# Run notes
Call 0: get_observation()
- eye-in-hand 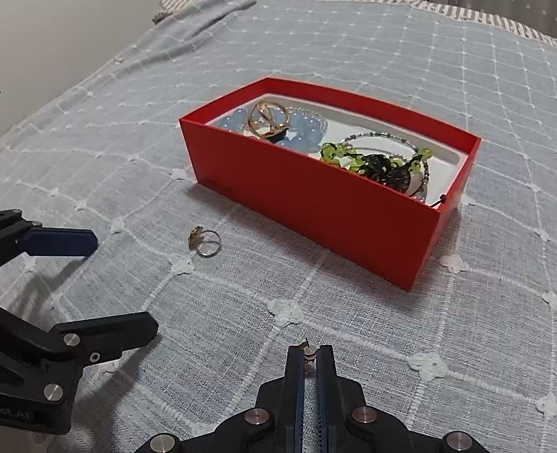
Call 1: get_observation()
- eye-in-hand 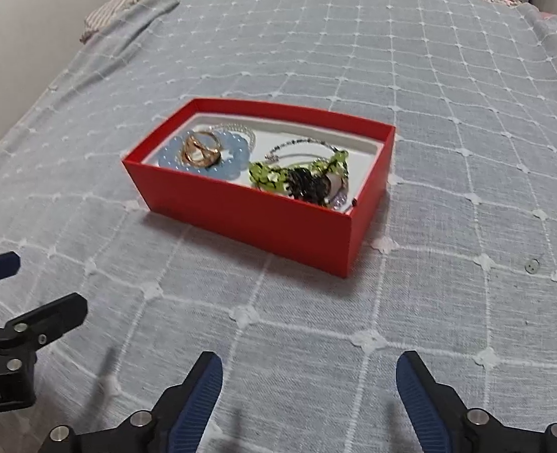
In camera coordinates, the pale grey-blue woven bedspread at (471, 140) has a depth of 0.280 meters.
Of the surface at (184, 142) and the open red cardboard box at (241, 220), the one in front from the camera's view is the open red cardboard box at (241, 220).
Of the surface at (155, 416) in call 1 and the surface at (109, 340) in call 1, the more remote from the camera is the surface at (109, 340) in call 1.
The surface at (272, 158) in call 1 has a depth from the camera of 0.210 meters.
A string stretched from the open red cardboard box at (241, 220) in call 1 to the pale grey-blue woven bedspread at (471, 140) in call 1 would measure 0.263 meters.
